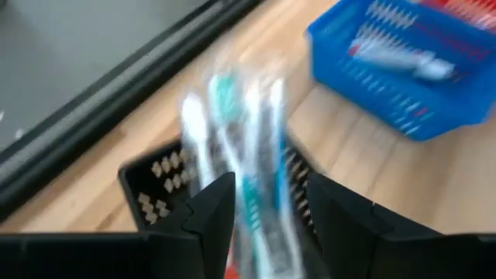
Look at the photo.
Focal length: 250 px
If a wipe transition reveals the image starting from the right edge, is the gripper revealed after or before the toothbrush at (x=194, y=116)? before
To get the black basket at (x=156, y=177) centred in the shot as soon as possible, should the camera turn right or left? left
